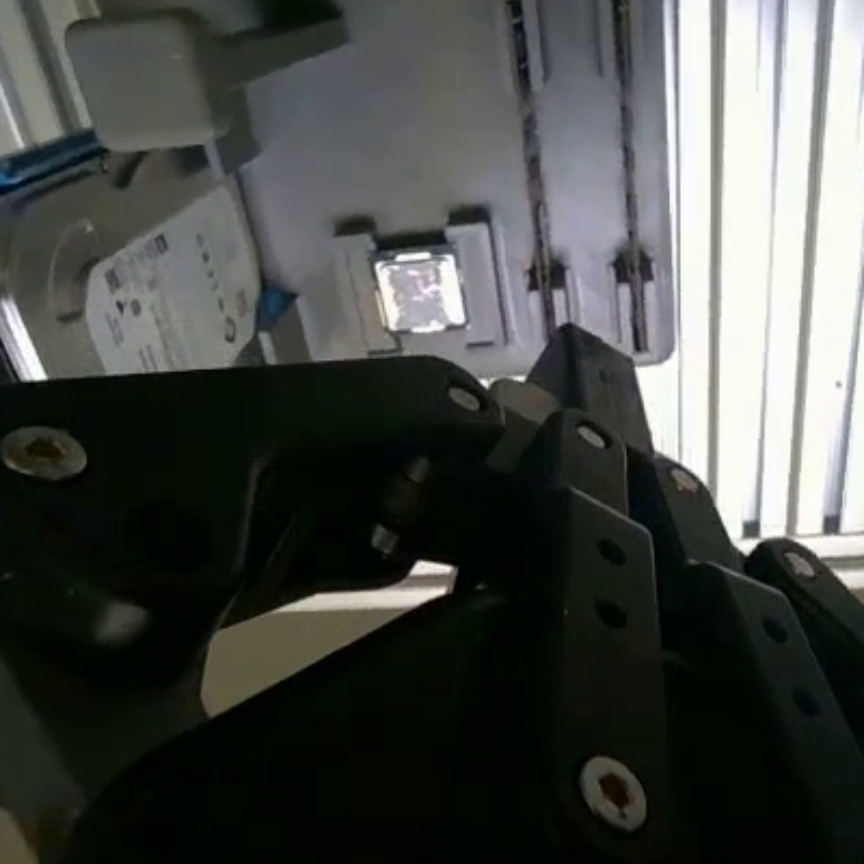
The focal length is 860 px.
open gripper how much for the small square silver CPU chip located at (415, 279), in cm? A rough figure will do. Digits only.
3
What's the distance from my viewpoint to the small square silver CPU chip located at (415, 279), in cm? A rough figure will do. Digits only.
35
